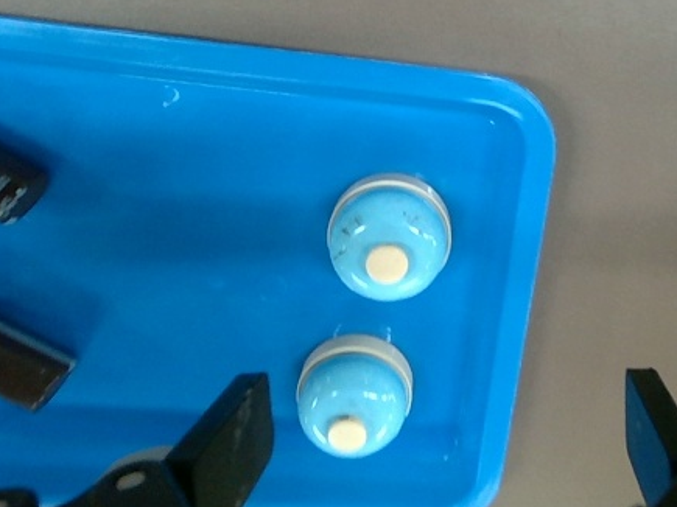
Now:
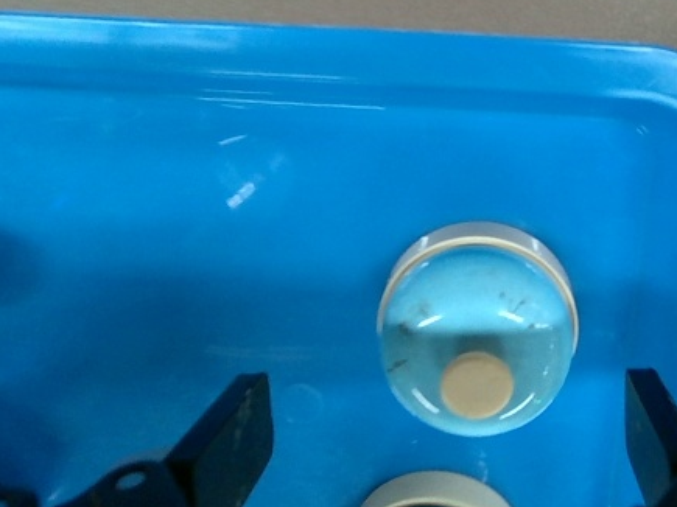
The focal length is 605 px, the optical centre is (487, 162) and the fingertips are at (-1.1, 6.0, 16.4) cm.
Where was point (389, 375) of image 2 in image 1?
[334, 261]
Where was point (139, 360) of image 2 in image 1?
[162, 254]
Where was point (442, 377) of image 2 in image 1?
[367, 258]
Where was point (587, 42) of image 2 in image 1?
[455, 71]
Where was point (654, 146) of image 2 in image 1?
[499, 132]
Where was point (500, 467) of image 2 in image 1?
[400, 331]
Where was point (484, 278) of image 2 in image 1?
[394, 204]
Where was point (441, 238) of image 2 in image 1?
[369, 181]
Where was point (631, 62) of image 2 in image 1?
[480, 84]
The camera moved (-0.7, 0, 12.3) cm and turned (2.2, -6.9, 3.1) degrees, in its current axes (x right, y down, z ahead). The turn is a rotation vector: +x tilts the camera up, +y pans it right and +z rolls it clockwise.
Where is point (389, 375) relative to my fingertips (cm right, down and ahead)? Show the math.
In image 1: (334, 261)
Lens distortion: small
Without the rotation = (334, 261) rotated by (-2.2, 6.9, -3.1) degrees = (415, 289)
Parallax in y = 289 - 375 = -86 px
Pixels from centre = 289 - 162 = 127 px
Depth = (focal length * move down - pixels from centre * move ahead) / parallax = (605 * 0 - 127 * 12.3) / (-86) = (0 - 1562.1) / (-86) = -1562.1 / (-86) = 18.2 cm
Right of the camera = (x - centre x) * depth / focal length = (389 - 487) * 18.2 / 605 = -2.9 cm
Down from the camera = (y - centre y) * depth / focal length = (375 - 162) * 18.2 / 605 = 6.4 cm
Offset = (right, down, depth) - fingertips = (-2.9, 6.4, 18.2) - (-1.1, 6.0, 16.4) = (-1.8, 0.4, 1.8) cm
Between the fingers? no
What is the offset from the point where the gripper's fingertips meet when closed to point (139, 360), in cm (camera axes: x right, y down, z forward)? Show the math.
In image 1: (162, 254)
Lens distortion: small
Without the rotation = (162, 254) rotated by (-2.2, 6.9, -3.1) degrees = (254, 287)
Parallax in x = 254 - 139 = 115 px
Pixels from centre = 254 - 487 = -233 px
Depth = (focal length * move right - pixels from centre * move ahead) / parallax = (605 * (-0.7) - (-233) * 12.3) / 115 = (-423.5 - (-2865.9)) / 115 = 2442.4 / 115 = 21.2 cm
Right of the camera ~ -12.3 cm
Down from the camera ~ 7.1 cm
Offset = (right, down, depth) - fingertips = (-12.3, 7.1, 21.2) - (-1.1, 6.0, 16.4) = (-11.2, 1.1, 4.8) cm
Between the fingers? no
